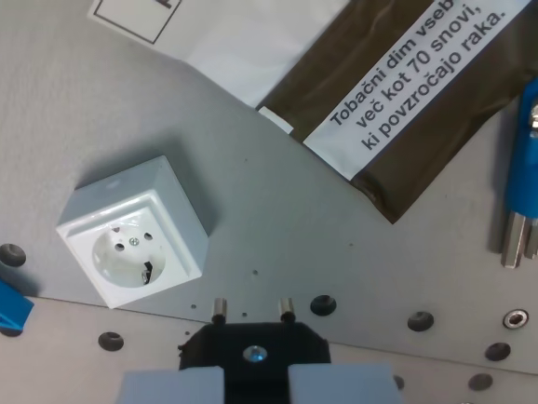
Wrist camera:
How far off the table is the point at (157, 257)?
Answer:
The point at (157, 257) is 0.039 m above the table.
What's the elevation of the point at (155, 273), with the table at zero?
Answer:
Measured up from the table, the point at (155, 273) is at 0.046 m.
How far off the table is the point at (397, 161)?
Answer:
Relative to the table, the height of the point at (397, 161) is 0.024 m.
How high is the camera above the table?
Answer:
The lens's height over the table is 0.324 m.
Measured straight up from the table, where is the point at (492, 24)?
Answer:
The point at (492, 24) is 0.017 m above the table.
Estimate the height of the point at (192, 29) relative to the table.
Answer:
Measured up from the table, the point at (192, 29) is at 0.017 m.
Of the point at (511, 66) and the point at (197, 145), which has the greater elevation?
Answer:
Of the point at (511, 66) and the point at (197, 145), the point at (511, 66) is higher.
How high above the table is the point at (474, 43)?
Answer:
Relative to the table, the height of the point at (474, 43) is 0.018 m.
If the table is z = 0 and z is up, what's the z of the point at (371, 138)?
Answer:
The point at (371, 138) is 0.019 m above the table.
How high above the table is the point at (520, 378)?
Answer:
Measured up from the table, the point at (520, 378) is at 0.000 m.
